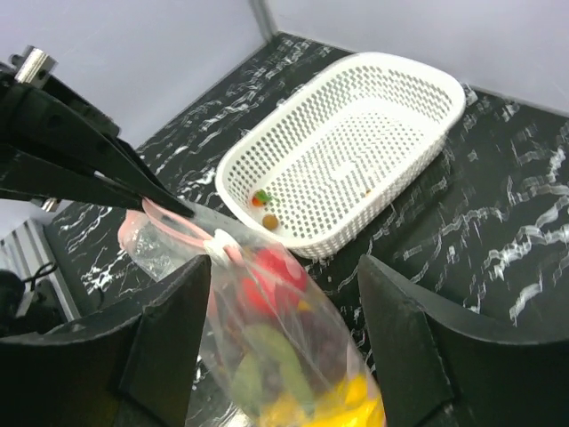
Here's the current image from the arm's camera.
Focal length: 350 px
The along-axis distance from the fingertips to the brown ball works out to 26.2 cm.
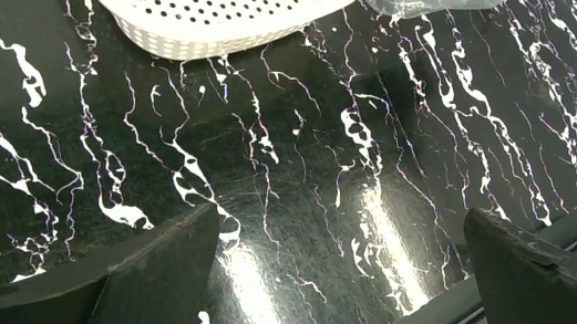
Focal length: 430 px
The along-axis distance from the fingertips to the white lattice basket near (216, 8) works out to 27.9 cm.
